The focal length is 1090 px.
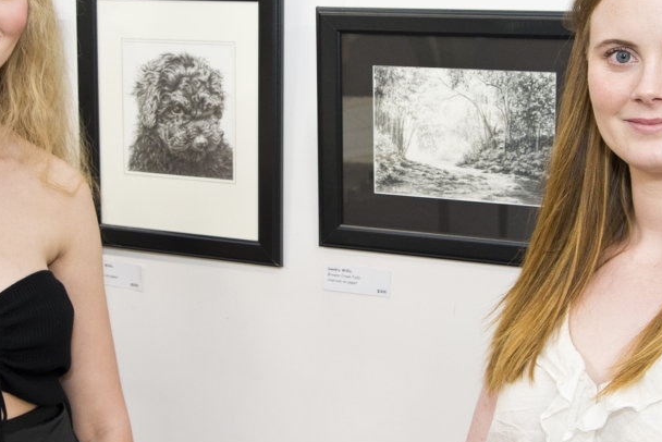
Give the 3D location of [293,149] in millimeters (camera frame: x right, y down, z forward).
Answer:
(-92, -173, 2618)

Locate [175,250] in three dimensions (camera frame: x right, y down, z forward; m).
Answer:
(-0.40, 0.08, 2.76)

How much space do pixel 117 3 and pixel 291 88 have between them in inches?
20.3

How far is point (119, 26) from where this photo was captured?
2717 mm

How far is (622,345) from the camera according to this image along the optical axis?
1.63m

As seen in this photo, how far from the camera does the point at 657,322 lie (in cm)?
158

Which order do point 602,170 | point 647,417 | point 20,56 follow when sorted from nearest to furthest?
point 647,417
point 602,170
point 20,56

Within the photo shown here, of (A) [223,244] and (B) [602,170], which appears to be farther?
(A) [223,244]

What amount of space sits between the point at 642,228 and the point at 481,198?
0.74 metres

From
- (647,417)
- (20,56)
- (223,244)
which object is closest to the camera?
(647,417)

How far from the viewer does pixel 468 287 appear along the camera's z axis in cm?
248

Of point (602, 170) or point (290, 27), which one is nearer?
point (602, 170)

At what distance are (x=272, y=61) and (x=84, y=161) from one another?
610mm

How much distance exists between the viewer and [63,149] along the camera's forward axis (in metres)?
2.27

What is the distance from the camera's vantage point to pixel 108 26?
2.73 meters

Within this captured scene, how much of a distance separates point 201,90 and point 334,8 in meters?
0.42

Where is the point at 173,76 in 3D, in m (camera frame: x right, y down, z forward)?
(-0.39, -0.36, 2.68)

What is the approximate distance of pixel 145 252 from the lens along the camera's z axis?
284cm

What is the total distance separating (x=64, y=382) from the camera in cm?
221

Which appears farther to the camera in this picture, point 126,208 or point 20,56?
point 126,208

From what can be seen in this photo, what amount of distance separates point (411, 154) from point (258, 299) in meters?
0.56

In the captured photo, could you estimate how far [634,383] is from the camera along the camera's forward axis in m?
1.53

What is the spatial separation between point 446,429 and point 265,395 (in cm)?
48
